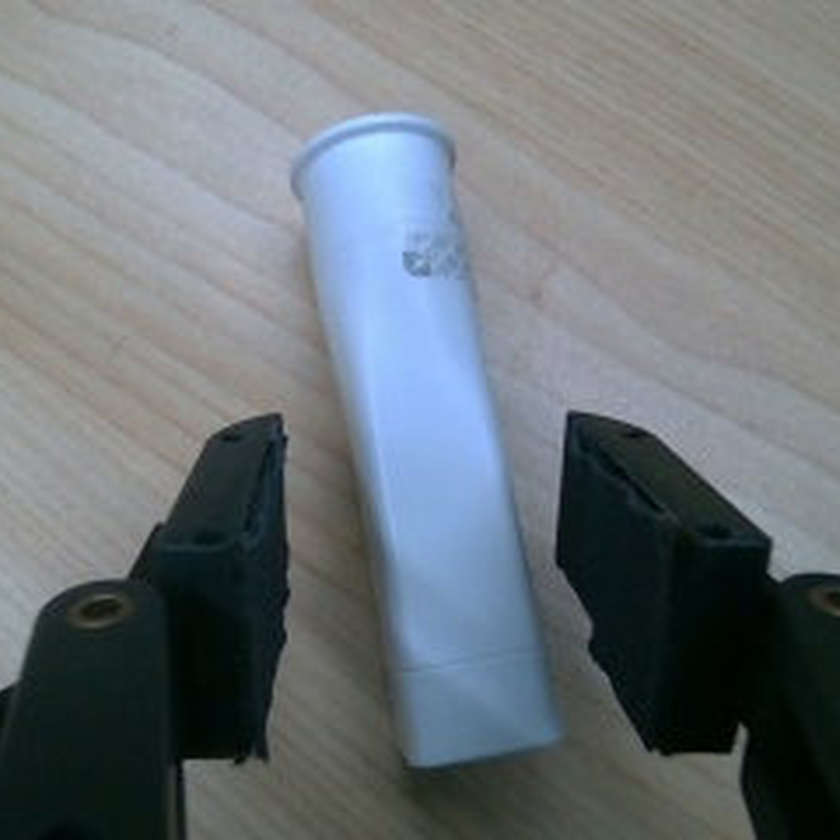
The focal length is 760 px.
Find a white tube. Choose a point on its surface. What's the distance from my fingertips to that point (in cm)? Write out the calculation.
Where the fingertips would meet: at (419, 478), depth ≈ 11.2 cm
White tube: at (425, 449), depth ≈ 10.0 cm
Ahead = object depth - fingertip depth = 10.0 - 11.2 = -1.2 cm
Right of the fingertips ≈ 0.0 cm
Down from the fingertips ≈ -0.5 cm
Total distance = √(ahead² + right² + down²) = √((-1.2)² + 0.0² + (-0.5)²) = 1.3 cm
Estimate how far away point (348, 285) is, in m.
0.107
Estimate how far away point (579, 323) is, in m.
0.131
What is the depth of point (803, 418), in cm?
12.8
